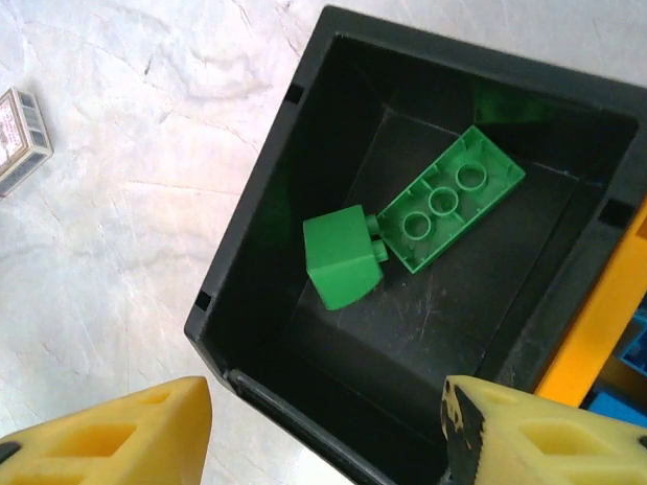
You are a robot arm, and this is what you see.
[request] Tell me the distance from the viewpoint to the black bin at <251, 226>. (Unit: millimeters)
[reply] Close to 162 millimeters.
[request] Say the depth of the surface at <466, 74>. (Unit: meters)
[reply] 0.135 meters from the camera.
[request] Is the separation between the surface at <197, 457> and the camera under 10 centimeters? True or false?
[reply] True.
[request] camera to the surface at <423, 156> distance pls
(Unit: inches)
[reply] Estimated at 8.3 inches.
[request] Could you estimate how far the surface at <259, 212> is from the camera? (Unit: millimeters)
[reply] That's 163 millimeters.
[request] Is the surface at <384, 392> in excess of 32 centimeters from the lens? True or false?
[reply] False.
